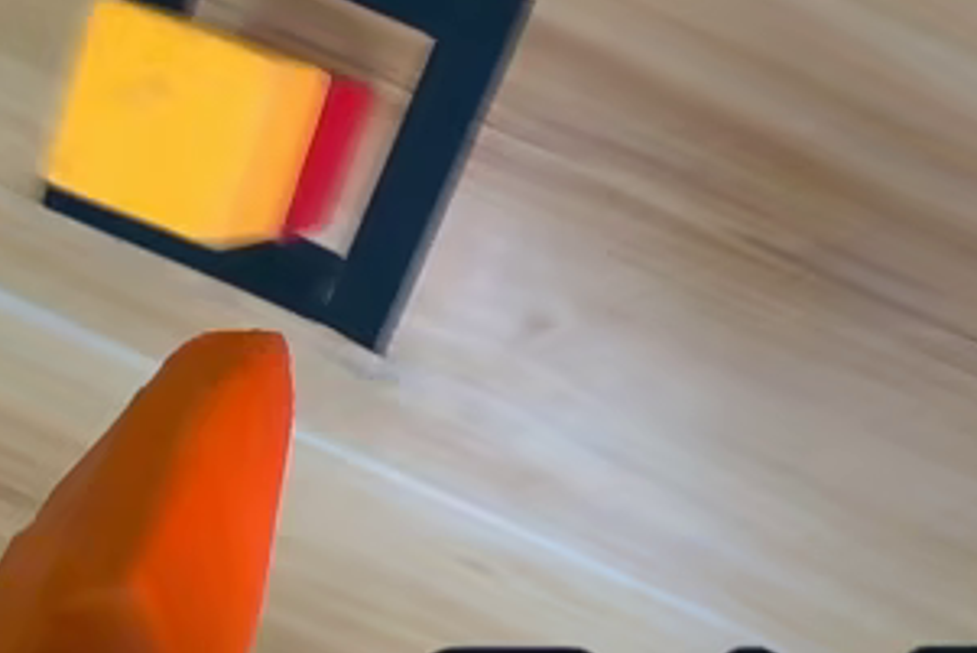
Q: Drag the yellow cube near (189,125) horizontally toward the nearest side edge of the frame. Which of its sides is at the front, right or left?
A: left
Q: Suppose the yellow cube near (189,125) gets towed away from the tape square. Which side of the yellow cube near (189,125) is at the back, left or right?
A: right
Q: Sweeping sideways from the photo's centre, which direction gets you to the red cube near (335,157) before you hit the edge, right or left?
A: left
